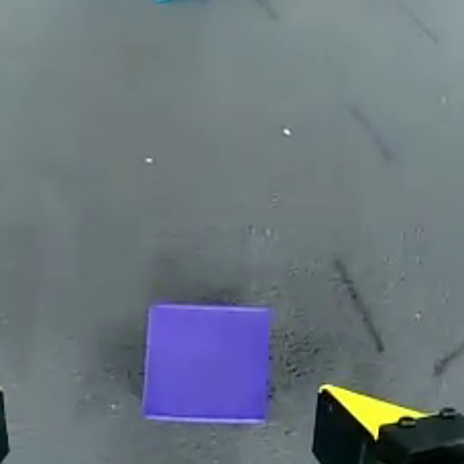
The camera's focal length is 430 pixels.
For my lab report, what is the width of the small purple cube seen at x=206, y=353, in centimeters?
Just about 3.0 cm.
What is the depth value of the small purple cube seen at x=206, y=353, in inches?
Its depth is about 4.0 in.
